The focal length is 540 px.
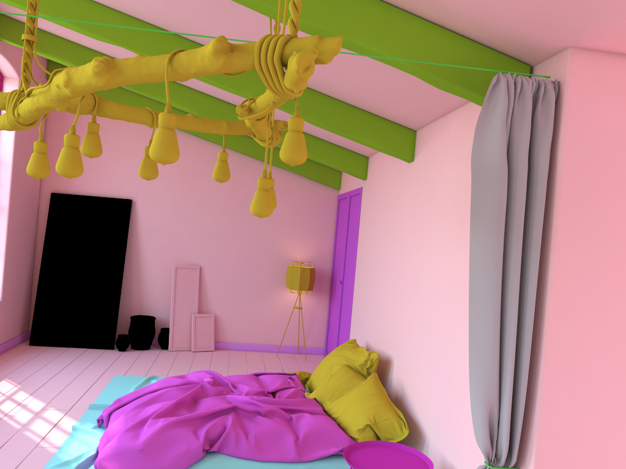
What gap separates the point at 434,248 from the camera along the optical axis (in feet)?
14.2

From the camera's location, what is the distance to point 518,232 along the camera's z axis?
274cm

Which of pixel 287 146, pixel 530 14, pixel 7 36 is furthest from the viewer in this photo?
pixel 7 36

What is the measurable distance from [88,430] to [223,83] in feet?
10.6

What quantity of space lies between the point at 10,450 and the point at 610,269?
441cm

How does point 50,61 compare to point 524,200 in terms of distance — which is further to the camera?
point 50,61

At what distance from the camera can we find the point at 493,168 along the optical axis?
2762mm

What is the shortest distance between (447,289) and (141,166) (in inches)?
92.4

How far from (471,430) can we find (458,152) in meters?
1.95

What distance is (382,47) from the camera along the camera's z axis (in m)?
2.91

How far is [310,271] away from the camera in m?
8.15

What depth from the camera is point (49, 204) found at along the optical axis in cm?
798

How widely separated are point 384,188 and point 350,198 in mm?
1837

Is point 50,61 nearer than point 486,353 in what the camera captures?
No

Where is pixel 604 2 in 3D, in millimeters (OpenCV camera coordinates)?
(1228, -1004, 2285)

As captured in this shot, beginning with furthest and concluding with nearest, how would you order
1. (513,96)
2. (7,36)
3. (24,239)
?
(24,239)
(7,36)
(513,96)

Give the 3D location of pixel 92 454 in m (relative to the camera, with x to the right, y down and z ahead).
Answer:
(-1.70, 1.65, 4.18)

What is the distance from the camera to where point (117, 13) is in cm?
462

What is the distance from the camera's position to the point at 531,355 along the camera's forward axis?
282 cm

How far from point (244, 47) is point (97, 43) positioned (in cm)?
498

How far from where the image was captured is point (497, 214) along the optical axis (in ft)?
9.03

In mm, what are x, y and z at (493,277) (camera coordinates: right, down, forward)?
(918, 188, 2765)

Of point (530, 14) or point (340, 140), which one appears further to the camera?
point (340, 140)
